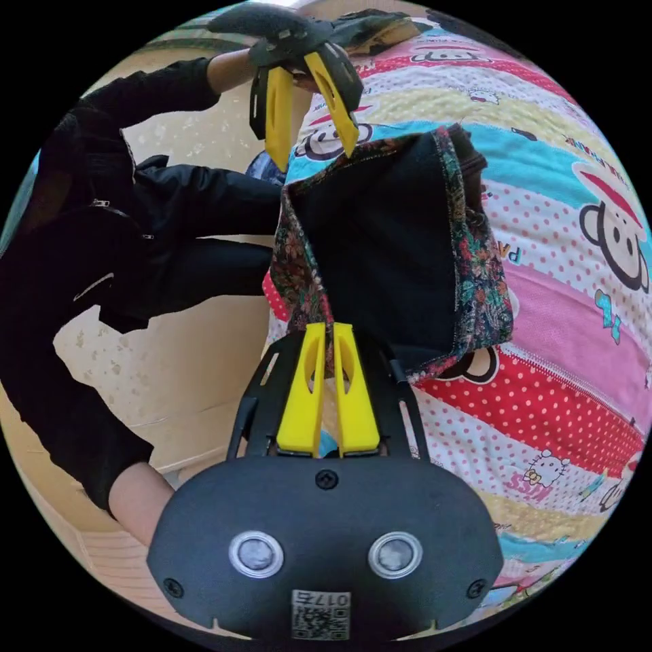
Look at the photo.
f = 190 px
The point at (288, 401) and the point at (486, 390) differ in depth, and the closer of them is the point at (288, 401).
Measured from the camera, the closer of the point at (285, 367) and the point at (457, 375) is the point at (285, 367).
The range from the camera to the point at (377, 388) is 7.9 centimetres.
The point at (468, 462) has a depth from the camera of 20.7 centimetres.
The distance separating the point at (288, 401) and the point at (468, 462) is roughly 32.5 centimetres.
